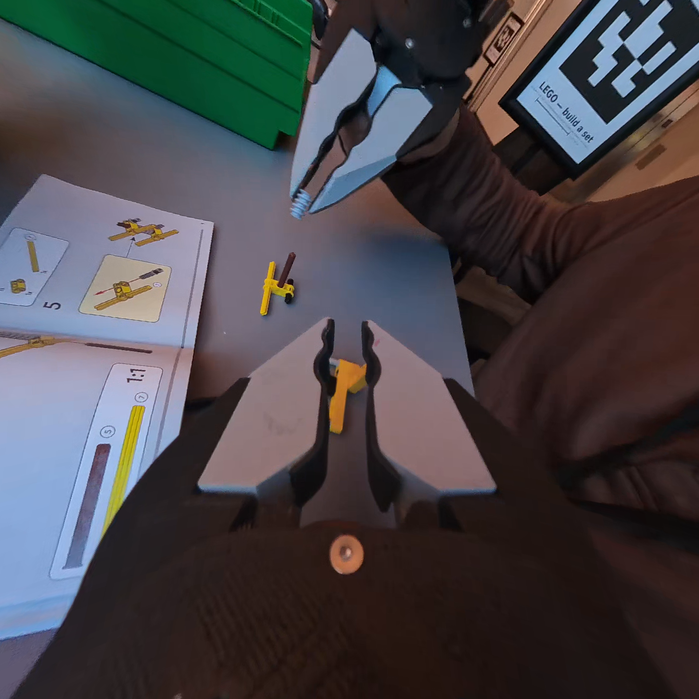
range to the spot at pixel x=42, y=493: 4.0 inches
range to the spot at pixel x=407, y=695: 1.5 inches
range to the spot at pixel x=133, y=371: 5.1 inches
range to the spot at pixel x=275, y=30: 10.3 inches
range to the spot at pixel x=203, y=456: 2.8 inches
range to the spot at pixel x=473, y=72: 162.0 inches
